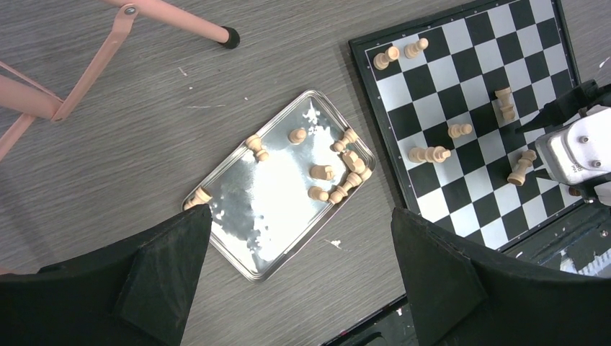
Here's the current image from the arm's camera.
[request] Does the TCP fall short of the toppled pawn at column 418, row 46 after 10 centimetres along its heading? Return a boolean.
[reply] True
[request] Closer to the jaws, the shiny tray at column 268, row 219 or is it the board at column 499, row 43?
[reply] The shiny tray.
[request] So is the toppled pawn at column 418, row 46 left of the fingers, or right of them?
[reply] Right.
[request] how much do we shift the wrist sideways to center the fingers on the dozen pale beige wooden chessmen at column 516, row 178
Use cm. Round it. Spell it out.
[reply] Twenty-seven centimetres to the right.
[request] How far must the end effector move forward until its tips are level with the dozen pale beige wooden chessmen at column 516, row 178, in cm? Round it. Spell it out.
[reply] Sixteen centimetres.
